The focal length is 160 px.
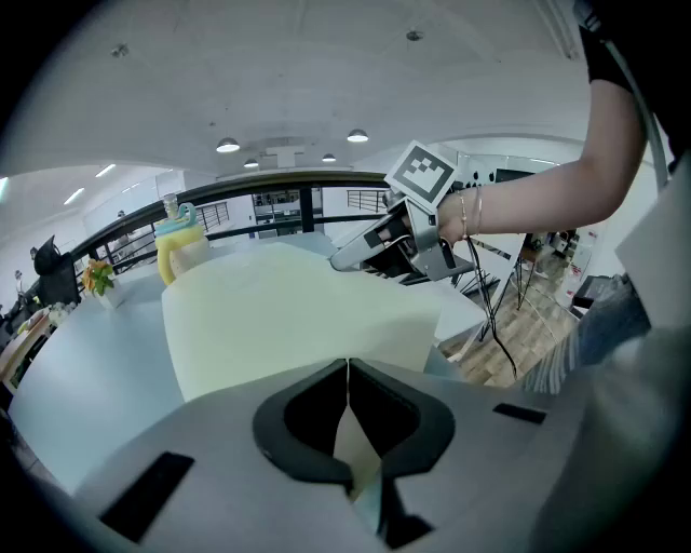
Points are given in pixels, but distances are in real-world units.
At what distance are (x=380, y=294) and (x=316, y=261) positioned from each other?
11.0 centimetres

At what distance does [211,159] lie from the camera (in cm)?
329.6

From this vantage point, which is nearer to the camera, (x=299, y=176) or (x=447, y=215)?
(x=447, y=215)

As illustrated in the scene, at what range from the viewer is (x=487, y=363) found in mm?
784

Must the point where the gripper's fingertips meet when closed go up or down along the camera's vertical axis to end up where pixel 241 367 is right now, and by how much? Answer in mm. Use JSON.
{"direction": "down", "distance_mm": 22}

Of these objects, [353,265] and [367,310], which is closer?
[367,310]

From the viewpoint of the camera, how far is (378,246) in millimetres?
192

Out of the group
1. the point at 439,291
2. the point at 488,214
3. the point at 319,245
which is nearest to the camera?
the point at 488,214

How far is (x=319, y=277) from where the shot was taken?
20.8 cm

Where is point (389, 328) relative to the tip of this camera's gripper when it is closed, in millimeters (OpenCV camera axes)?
(33, -6, 34)

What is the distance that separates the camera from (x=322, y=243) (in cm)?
56.7

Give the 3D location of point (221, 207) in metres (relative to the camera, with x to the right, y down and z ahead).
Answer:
(-4.572, -2.622, 4.926)

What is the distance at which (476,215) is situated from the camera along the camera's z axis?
16.6 cm

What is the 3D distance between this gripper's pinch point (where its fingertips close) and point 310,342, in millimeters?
46

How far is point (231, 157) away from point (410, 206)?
19.734ft

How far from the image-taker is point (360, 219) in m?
0.872

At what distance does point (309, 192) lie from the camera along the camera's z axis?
2.367 feet

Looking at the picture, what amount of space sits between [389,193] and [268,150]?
18.543ft

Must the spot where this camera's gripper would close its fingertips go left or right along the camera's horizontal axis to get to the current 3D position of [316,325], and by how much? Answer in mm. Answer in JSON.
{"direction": "left", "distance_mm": 34}

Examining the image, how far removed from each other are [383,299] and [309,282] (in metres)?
0.091

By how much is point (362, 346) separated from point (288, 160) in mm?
5985

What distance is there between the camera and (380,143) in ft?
12.412

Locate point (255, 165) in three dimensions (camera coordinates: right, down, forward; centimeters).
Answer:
(-282.7, -356.3, 415.5)

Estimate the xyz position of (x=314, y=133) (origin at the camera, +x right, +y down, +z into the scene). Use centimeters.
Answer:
(-83.1, -401.2, 357.5)

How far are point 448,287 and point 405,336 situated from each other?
949 mm

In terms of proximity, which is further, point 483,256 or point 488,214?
point 483,256

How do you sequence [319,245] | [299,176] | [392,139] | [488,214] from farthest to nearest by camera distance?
1. [392,139]
2. [299,176]
3. [319,245]
4. [488,214]
